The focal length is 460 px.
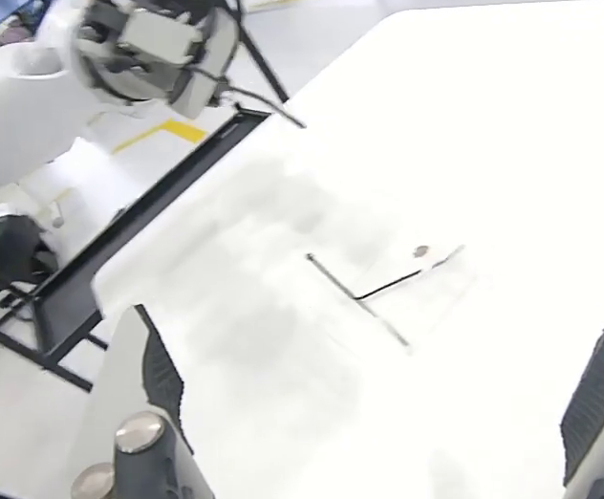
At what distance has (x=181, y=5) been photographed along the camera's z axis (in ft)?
1.143

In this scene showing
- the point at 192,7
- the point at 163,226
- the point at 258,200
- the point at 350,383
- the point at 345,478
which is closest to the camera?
the point at 345,478

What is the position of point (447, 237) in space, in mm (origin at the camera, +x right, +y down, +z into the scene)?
(108, -9, 340)

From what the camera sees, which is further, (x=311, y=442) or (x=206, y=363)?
(x=206, y=363)

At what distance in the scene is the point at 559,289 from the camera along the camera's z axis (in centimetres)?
25.9

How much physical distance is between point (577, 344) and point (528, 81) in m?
0.279

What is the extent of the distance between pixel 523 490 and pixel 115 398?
194 millimetres

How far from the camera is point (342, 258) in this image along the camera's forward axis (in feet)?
1.285

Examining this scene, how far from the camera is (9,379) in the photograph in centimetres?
173.2

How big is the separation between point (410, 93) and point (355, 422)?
1.203 feet

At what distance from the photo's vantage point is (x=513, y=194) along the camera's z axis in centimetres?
32.8

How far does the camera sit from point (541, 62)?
0.408 metres

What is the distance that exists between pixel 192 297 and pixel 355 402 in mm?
229

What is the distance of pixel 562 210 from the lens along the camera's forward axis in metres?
0.293

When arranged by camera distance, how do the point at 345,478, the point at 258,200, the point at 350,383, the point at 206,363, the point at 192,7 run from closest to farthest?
the point at 345,478
the point at 350,383
the point at 192,7
the point at 206,363
the point at 258,200

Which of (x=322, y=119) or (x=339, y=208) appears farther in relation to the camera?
(x=322, y=119)

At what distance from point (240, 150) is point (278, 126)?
6.0 centimetres

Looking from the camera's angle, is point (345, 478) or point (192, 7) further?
point (192, 7)

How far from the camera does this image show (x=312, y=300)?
378 mm

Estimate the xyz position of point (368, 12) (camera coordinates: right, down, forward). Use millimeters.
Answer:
(276, -1031, 1976)

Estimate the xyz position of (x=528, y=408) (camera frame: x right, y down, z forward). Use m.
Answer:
(0.118, 0.085, 0.228)

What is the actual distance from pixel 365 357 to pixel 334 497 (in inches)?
3.38

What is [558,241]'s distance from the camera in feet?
0.920
